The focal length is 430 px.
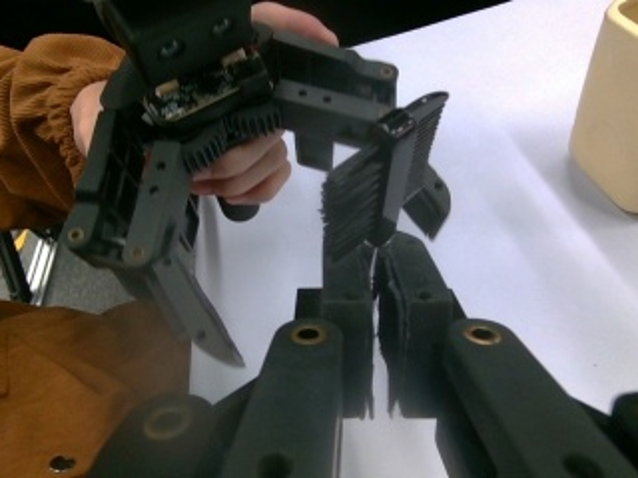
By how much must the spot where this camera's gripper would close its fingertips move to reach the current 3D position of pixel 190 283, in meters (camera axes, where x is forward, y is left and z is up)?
(0.030, 0.053, -0.008)

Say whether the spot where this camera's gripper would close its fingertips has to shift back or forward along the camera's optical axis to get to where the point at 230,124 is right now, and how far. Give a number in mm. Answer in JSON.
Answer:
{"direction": "forward", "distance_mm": 65}

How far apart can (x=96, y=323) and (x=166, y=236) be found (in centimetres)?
36.4

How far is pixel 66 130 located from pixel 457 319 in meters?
0.268

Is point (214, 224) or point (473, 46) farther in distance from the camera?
point (473, 46)

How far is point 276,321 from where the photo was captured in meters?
0.291

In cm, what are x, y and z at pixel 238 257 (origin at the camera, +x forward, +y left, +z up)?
(33.4, 6.2, -1.5)

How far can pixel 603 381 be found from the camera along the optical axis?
0.724 feet

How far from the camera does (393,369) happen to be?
83 millimetres

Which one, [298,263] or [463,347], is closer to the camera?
[463,347]

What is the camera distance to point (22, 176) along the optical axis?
30.9cm

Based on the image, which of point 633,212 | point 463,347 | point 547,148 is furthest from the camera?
point 547,148

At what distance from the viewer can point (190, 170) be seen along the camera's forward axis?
16.7 centimetres

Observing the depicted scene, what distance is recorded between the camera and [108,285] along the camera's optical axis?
4.537 ft

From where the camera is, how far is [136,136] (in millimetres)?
172

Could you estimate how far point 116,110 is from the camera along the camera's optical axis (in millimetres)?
167

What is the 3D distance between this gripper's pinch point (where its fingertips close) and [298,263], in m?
0.206

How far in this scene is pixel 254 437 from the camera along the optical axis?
50mm

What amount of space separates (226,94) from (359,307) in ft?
0.398

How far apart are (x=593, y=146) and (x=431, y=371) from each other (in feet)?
0.862

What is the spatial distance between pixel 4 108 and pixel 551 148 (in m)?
0.383

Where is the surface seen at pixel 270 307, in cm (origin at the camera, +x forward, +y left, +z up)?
(30.0, 3.3, -4.7)

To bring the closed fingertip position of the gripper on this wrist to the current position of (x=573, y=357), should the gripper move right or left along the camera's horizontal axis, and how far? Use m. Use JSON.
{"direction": "right", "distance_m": 0.127}

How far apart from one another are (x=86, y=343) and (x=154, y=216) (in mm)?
323

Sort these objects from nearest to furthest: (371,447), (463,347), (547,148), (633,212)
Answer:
(463,347) < (371,447) < (633,212) < (547,148)

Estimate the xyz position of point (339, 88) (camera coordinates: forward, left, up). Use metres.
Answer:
(0.183, -0.009, 0.064)

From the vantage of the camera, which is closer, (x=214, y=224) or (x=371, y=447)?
(x=371, y=447)
